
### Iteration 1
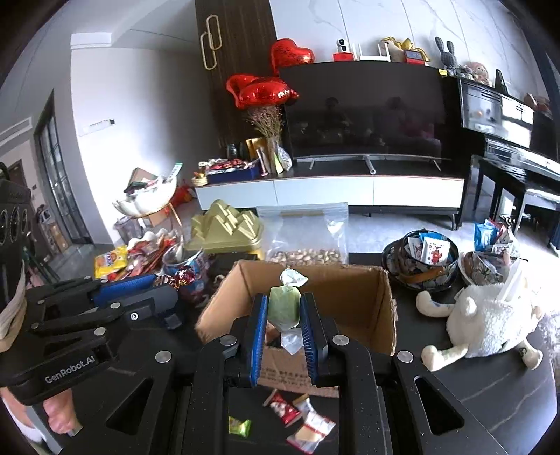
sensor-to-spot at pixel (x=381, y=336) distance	240 millimetres.

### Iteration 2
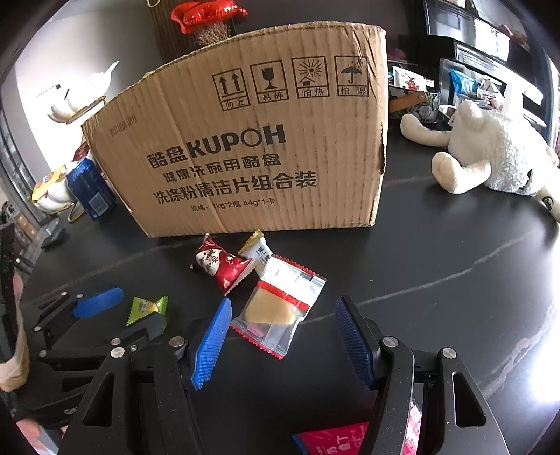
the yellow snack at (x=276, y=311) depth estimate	134 millimetres.
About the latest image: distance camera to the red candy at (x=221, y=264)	155 millimetres.
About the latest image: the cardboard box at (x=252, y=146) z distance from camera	121 millimetres.

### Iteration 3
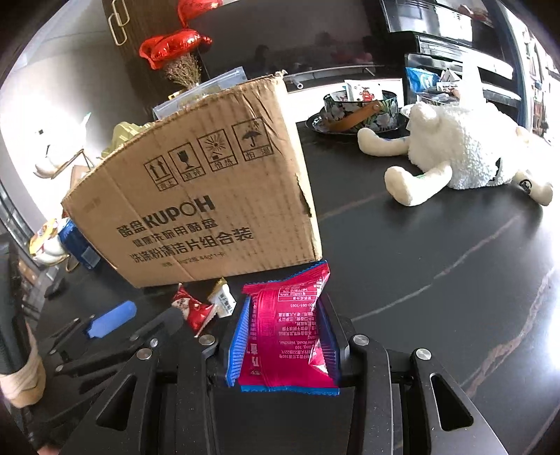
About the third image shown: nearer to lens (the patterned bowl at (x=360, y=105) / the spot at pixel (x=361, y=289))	The spot at pixel (x=361, y=289).
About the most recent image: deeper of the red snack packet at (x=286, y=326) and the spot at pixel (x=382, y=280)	The spot at pixel (x=382, y=280).
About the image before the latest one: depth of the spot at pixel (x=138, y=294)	172 millimetres.
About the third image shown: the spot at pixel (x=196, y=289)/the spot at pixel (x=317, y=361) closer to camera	The spot at pixel (x=317, y=361).
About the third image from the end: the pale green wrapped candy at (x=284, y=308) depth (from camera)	122 millimetres.
